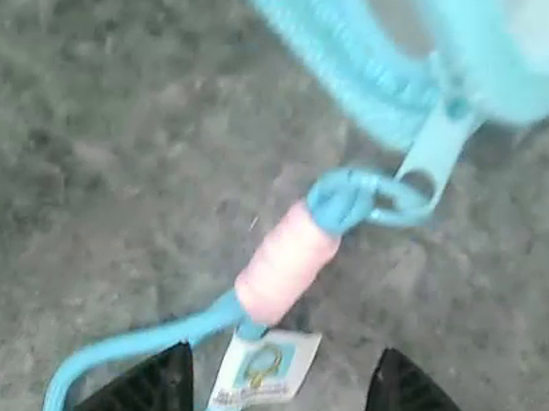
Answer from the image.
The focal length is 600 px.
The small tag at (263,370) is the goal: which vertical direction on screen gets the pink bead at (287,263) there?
Down
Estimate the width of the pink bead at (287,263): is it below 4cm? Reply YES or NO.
YES
